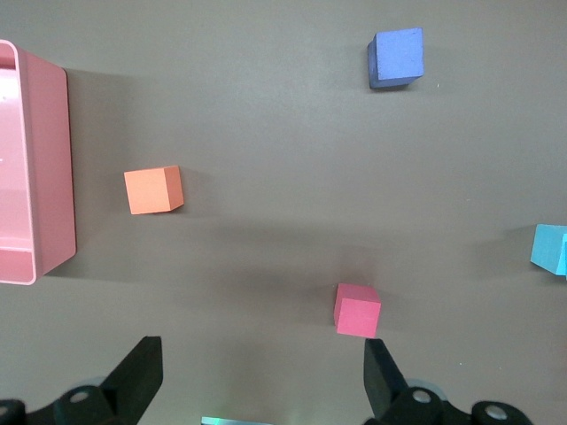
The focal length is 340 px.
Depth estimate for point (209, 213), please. approx. 0.555 metres
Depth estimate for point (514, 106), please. approx. 0.501 metres
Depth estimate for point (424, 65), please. approx. 0.496 metres
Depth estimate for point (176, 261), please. approx. 0.574 metres
